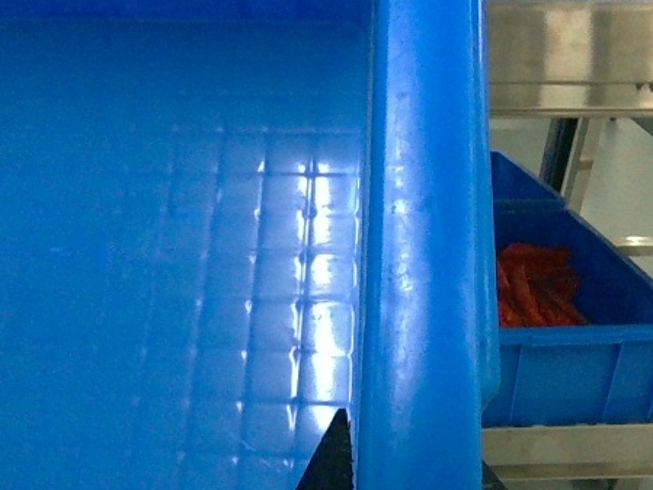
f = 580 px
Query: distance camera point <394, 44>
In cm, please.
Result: Roughly 9.6 centimetres.
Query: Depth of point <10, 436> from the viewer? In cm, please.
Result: I'd say 22.7 centimetres.
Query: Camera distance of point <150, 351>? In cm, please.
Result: Close to 23.9 centimetres.
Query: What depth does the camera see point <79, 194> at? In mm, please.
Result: Somewhere near 268 millimetres.
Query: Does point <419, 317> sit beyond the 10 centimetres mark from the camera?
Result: Nope.
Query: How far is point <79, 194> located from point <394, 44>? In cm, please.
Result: About 21.1 centimetres, straight-line.
